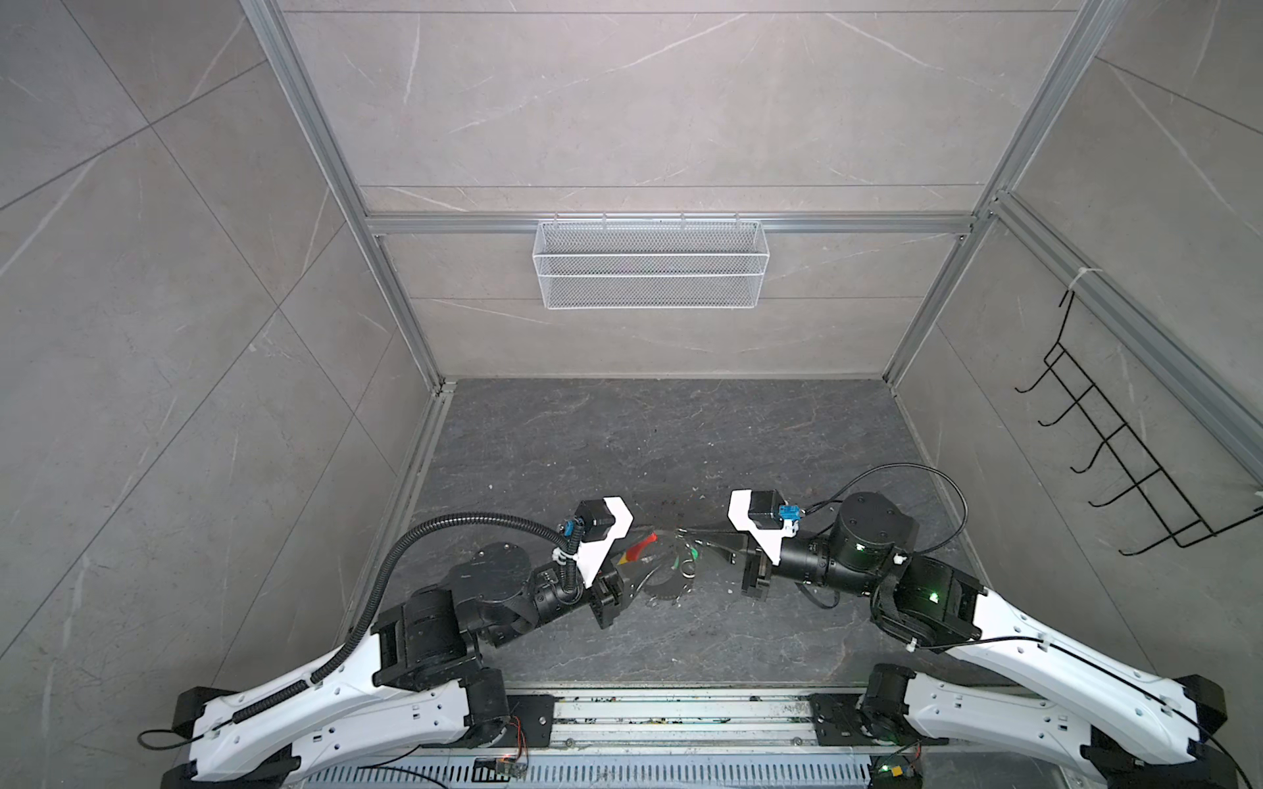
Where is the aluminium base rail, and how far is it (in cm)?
(584, 718), 76.5 cm
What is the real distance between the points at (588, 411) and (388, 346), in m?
0.47
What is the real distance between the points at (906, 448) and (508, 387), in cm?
96.5
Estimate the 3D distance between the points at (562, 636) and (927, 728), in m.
0.55
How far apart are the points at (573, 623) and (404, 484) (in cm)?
52.9
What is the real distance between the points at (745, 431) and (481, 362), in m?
0.69
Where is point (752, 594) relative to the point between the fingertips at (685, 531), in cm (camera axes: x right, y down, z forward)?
7.0, 6.0, -3.6
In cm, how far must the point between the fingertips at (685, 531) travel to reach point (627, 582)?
10.6
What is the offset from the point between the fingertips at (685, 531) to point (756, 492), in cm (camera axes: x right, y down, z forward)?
6.0, -6.0, -9.6
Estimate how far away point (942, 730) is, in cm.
60.3
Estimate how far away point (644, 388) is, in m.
1.21
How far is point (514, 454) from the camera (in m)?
1.09
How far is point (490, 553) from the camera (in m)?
0.43
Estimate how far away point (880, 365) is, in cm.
125.0
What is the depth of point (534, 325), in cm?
114.6
